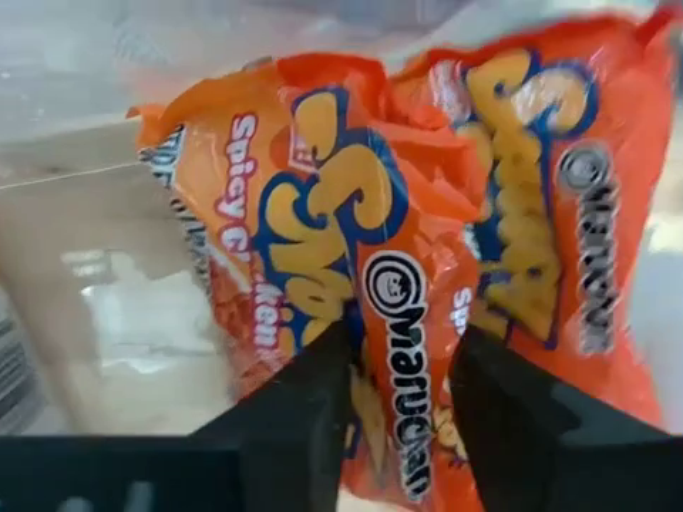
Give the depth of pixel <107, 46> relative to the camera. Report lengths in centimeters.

15.4 cm

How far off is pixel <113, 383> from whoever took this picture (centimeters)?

17.7 cm

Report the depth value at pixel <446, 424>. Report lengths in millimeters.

97 mm

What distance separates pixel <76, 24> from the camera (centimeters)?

15.0 cm

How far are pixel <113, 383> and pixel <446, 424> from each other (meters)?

0.136 m

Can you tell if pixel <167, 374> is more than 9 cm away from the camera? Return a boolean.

true

